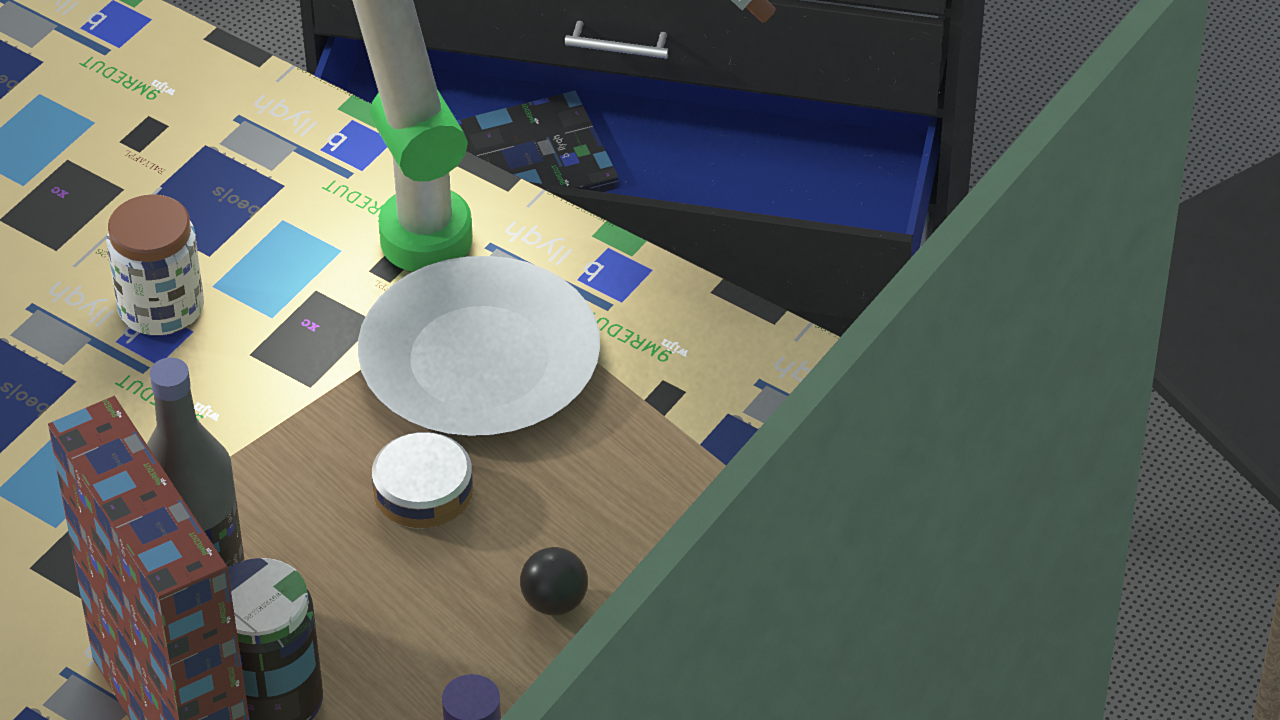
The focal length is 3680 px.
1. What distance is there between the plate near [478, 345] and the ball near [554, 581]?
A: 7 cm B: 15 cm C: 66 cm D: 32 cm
D
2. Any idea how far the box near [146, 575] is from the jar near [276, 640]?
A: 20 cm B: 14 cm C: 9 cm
A
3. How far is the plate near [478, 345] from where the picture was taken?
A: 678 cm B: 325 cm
B
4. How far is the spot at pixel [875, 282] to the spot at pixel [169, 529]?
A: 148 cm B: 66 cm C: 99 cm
A
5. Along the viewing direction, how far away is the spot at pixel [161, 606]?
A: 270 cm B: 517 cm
A
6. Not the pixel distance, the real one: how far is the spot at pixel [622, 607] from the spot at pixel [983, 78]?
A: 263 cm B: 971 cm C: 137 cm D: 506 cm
A
